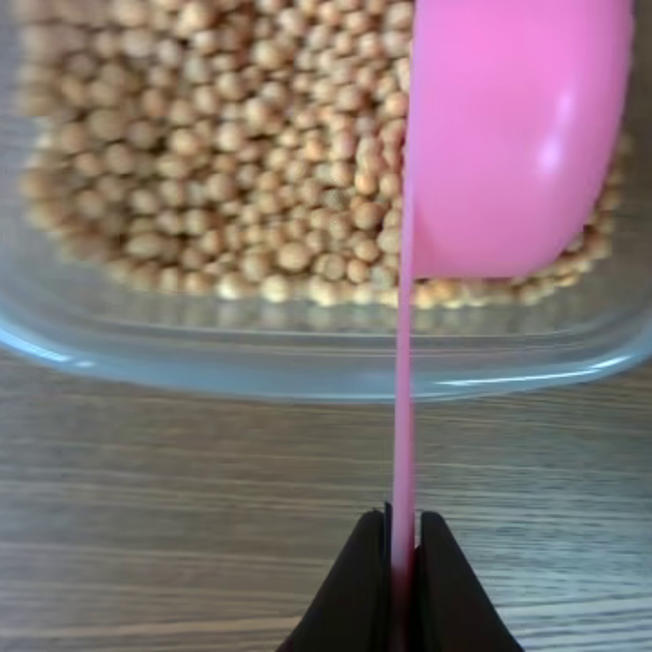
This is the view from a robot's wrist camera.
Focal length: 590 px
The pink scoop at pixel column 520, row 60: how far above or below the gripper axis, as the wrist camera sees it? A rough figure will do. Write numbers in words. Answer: Up seven centimetres.
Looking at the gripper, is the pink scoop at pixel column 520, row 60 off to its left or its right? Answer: Right.
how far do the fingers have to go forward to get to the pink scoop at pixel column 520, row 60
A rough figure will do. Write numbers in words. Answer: Two centimetres.
